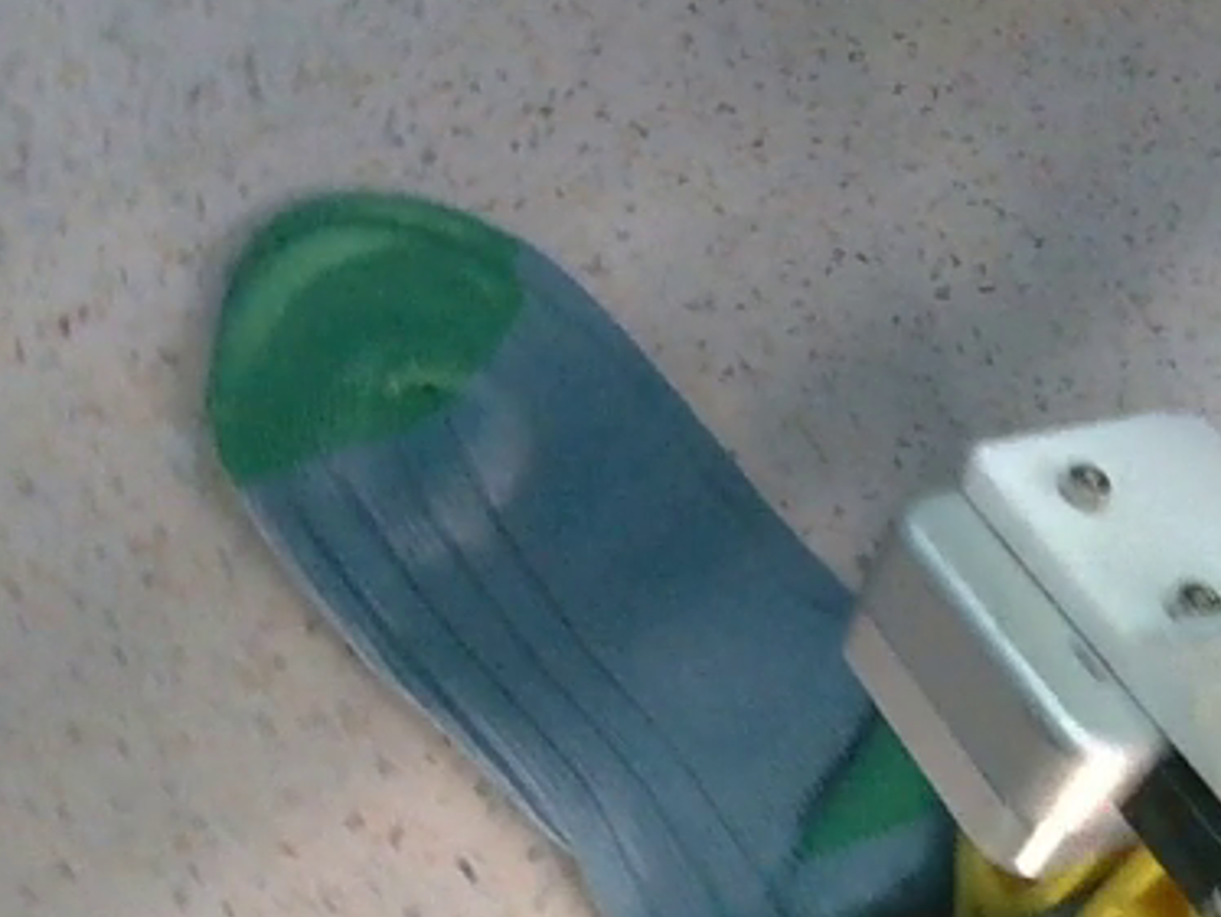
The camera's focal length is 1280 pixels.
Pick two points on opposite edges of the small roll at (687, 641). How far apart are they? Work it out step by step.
Actual size ≈ 8.1 cm
Edge pixels: (494, 782), (811, 552)
Size in pixels = sqrt((811 - 494)^2 + (782 - 552)^2) = 392 px
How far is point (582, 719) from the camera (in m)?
0.246
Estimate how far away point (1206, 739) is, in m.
0.126
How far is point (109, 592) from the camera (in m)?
0.228
